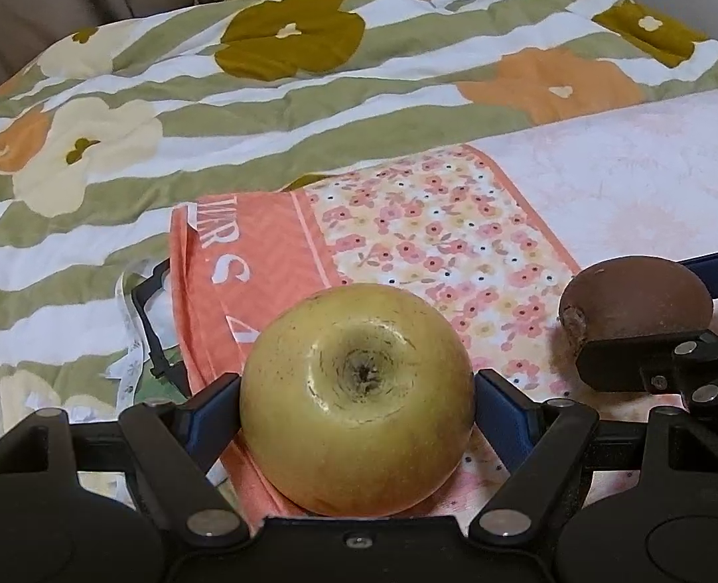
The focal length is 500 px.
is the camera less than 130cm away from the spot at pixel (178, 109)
Yes

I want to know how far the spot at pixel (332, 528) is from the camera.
6.5cm

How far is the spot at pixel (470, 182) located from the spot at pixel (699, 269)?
13.5cm

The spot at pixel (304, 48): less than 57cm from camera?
No

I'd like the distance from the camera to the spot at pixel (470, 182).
26.6cm

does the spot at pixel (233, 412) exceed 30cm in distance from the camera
No

